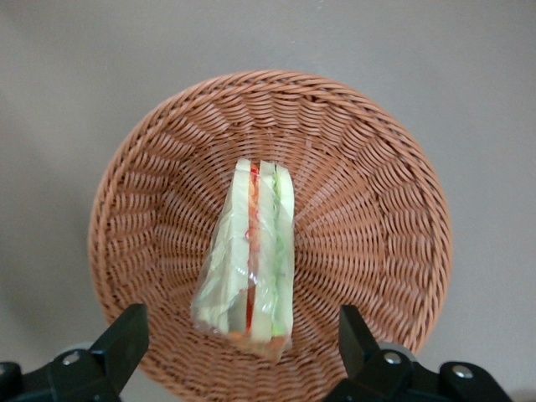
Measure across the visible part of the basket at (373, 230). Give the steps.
Physical size ≈ 28.6 cm
Opposite edges: (90, 235), (450, 235)
Size in pixels = 450 - 90 = 360 px
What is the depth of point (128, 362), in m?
0.13
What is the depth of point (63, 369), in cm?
9.9
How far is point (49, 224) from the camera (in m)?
0.32
